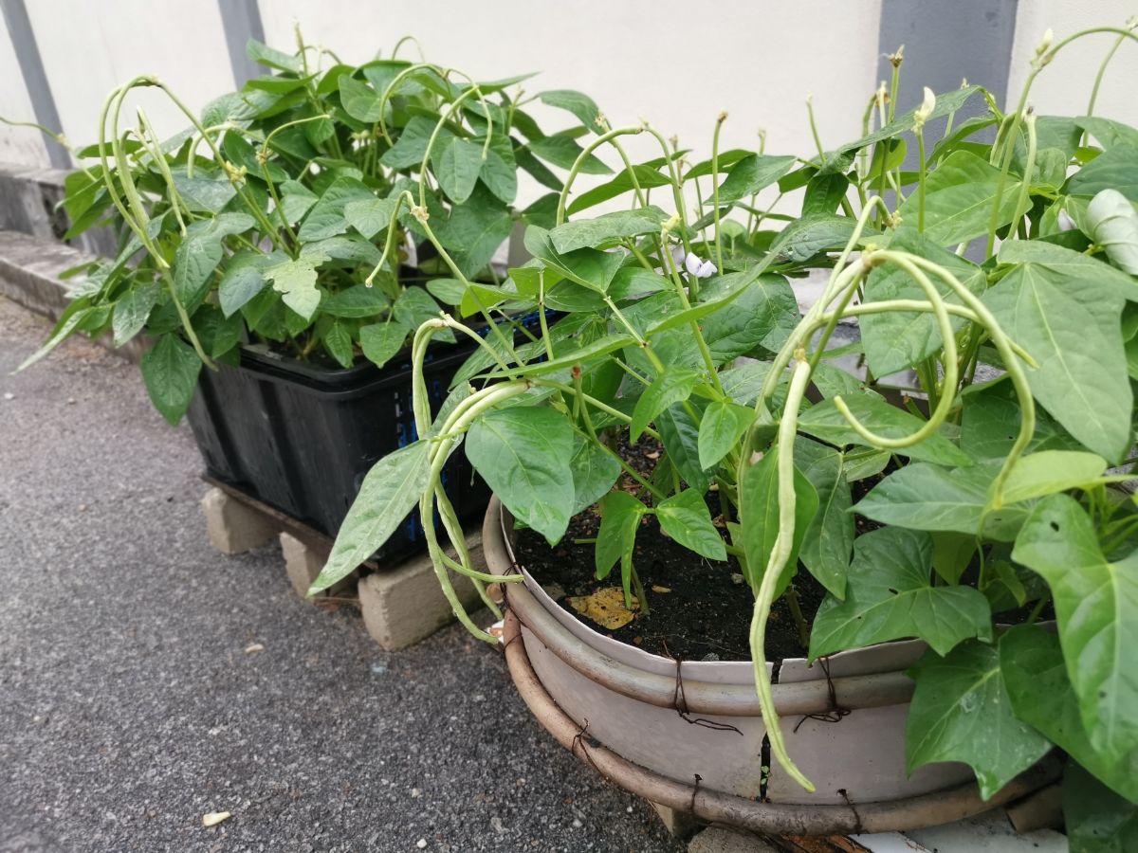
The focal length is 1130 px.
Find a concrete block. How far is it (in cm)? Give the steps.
Pixel: (412, 599)
Opposite edges: (365, 625), (484, 559)
Apparent span = sqrt((484 - 365)^2 + (625 - 559)^2) = 136 px
True span: about 19.1 cm
Depth = focal length * true span / apparent span = 1130 * 19.1 / 136 = 158.7 cm
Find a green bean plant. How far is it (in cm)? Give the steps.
Pixel: (307, 211)
Opposite edges: (29, 362), (603, 120)
Apparent span = sqrt((603 - 29)^2 + (362 - 120)^2) = 623 px
True span: about 81.2 cm
Depth = focal length * true span / apparent span = 1130 * 81.2 / 623 = 147.3 cm
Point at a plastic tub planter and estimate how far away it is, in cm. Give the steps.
Pixel: (728, 730)
Opposite edges: (505, 648), (1034, 789)
Apparent span = sqrt((1034 - 505)^2 + (789 - 648)^2) = 547 px
True span: about 48.1 cm
Depth = focal length * true span / apparent span = 1130 * 48.1 / 547 = 99.4 cm
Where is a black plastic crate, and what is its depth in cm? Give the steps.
Pixel: (323, 434)
Opposite edges: (187, 414), (463, 455)
Apparent span = sqrt((463 - 187)^2 + (455 - 414)^2) = 279 px
True span: about 38.6 cm
Depth = focal length * true span / apparent span = 1130 * 38.6 / 279 = 156.3 cm
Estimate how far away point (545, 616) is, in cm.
107.3
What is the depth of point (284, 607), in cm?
177.1
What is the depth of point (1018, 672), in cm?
85.7
